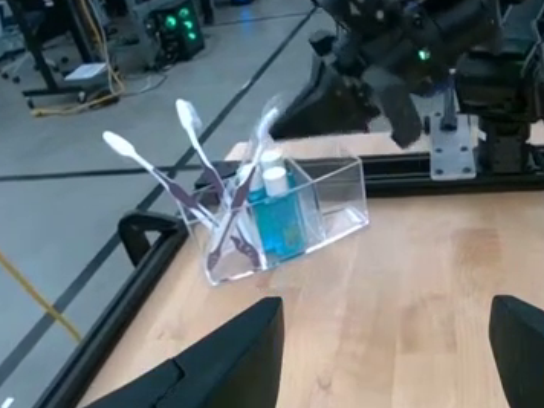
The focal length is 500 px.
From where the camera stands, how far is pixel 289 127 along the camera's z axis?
41.1 cm

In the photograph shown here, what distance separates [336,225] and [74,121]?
3715mm

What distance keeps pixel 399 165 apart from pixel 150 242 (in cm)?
30.7

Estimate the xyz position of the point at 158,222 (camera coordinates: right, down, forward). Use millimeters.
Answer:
(-124, 21, 573)

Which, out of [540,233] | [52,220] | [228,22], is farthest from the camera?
[228,22]

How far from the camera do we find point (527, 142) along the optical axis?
1.682 feet

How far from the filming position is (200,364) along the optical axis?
7.4 centimetres

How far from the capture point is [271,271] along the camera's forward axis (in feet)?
1.635

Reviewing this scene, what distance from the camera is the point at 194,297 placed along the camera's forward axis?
1.616 ft

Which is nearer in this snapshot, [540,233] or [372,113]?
[372,113]

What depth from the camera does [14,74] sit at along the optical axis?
5.080 meters

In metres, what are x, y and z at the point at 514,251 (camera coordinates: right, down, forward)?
(0.228, 0.044, 0.439)

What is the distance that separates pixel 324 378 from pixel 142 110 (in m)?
3.607

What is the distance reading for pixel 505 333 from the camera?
9.2cm

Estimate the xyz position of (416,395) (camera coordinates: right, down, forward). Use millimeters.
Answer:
(104, 137, 339)

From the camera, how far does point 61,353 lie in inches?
67.54

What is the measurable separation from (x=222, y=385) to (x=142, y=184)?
2.715 m

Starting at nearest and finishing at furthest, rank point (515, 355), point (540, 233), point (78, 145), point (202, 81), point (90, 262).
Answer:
point (515, 355) → point (540, 233) → point (90, 262) → point (78, 145) → point (202, 81)

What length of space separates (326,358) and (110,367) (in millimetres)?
187

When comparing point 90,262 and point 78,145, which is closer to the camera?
point 90,262

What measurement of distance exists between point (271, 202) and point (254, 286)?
8.4 centimetres

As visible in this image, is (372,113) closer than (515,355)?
No

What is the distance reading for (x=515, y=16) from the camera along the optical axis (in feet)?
1.561
